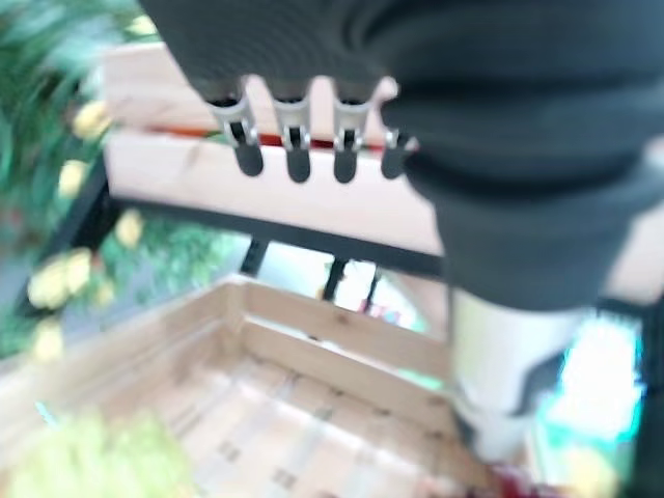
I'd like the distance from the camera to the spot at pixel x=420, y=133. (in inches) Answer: 3.0 in
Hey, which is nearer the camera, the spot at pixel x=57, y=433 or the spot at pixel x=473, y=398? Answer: The spot at pixel x=473, y=398
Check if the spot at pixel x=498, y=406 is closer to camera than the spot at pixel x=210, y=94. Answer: No
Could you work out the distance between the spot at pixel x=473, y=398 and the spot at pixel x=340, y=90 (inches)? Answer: 6.3 in
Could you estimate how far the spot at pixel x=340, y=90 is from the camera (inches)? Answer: 4.1 in
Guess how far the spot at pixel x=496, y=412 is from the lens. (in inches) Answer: 6.8 in
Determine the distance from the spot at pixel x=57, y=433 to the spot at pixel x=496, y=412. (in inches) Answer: 10.9 in
